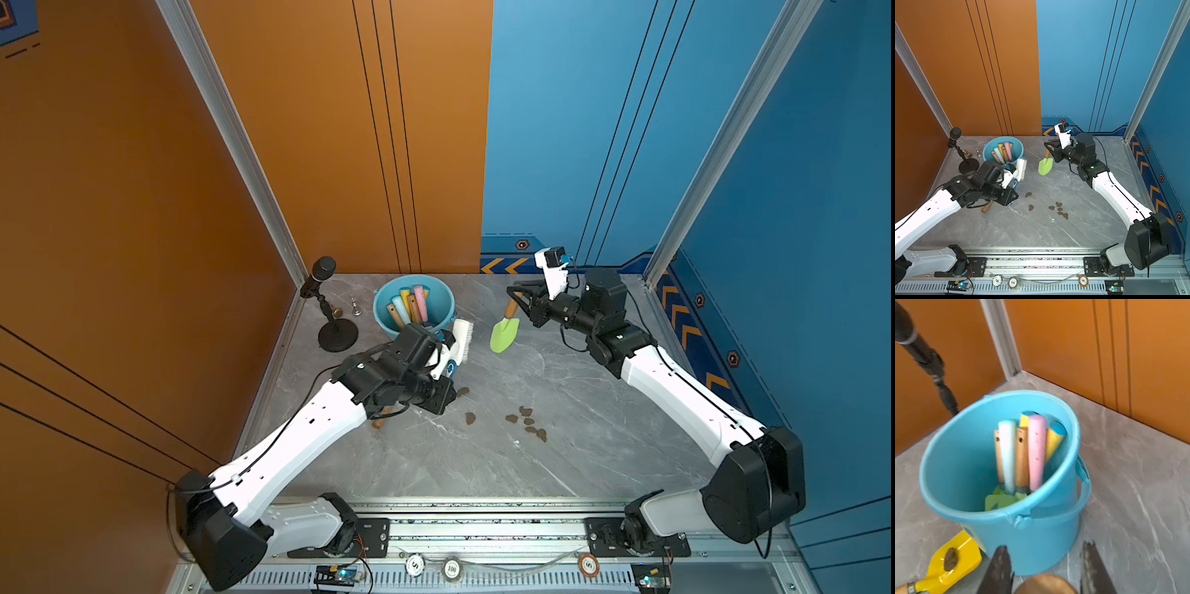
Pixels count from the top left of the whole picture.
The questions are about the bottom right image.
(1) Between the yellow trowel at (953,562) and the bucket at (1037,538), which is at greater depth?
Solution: The yellow trowel.
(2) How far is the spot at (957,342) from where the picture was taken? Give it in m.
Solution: 0.736 m.
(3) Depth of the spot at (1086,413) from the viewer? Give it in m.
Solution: 0.647 m.
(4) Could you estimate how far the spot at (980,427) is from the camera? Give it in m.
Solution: 0.457 m.
